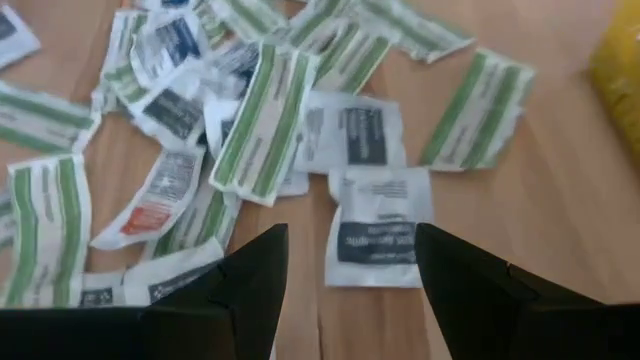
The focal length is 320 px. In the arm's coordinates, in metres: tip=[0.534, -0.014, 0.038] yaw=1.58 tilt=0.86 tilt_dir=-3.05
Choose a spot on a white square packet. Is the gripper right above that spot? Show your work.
White square packet: at (378, 237)
Going straight down, the gripper lands at: (358, 259)
Offset right in the picture ≈ 0.010 m
Offset up in the picture ≈ 0.010 m
Picture right, in the arm's axes = (cos(yaw), sin(yaw)) = (cos(1.58), sin(1.58)) = (-0.009, 1.000)
Picture up, in the arm's axes = (-sin(yaw), cos(yaw)) = (-1.000, -0.009)
Move = offset right × picture right + offset up × picture up = 0.010 × (-0.009, 1.000) + 0.010 × (-1.000, -0.009) = (-0.010, 0.010) m
New position = tip + move = (0.534, -0.014) + (-0.010, 0.010) = (0.524, -0.004) m
Distance to move = √((-0.010)² + 0.010²) = 0.014 m
Lined up (within 0.02 m)? 0.014 < 0.02, so yes
